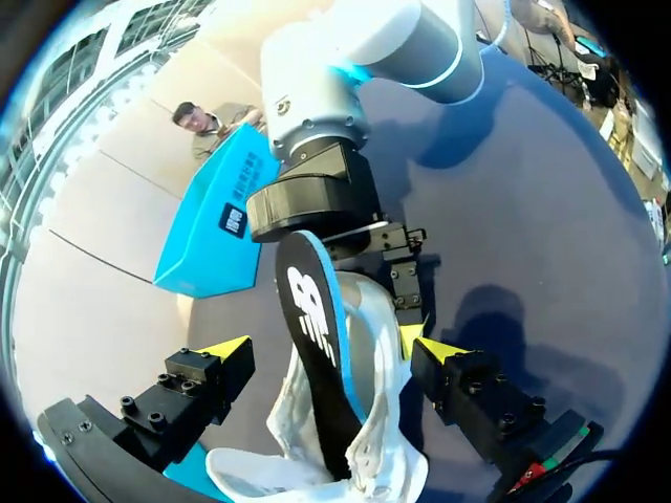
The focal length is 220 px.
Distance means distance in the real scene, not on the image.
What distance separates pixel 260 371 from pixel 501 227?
37.0 centimetres

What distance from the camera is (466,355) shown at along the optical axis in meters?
0.072

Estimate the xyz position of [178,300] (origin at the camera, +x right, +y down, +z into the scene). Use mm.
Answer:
(-1159, 325, 1345)

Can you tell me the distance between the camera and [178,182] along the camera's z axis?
5.055 feet

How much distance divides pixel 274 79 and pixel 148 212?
5.882ft

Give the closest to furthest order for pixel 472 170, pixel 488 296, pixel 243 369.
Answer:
pixel 243 369, pixel 488 296, pixel 472 170

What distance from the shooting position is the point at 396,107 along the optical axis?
0.344m

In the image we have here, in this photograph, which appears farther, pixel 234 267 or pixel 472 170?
pixel 234 267

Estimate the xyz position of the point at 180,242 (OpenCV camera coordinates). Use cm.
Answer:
(-43.2, -4.0, 52.0)

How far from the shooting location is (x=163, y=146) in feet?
4.518

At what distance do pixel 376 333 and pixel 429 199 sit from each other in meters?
0.182

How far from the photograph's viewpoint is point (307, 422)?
0.446ft

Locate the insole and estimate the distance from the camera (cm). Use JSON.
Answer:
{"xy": [314, 313], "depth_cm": 11.9}

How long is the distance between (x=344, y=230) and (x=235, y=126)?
1.501 meters

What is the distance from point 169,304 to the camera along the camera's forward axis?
1.263 m

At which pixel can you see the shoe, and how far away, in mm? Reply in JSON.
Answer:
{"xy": [369, 351], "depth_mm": 129}

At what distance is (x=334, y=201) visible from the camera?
0.410ft

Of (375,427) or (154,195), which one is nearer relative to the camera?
(375,427)

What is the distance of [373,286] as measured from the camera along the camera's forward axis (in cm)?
15.5
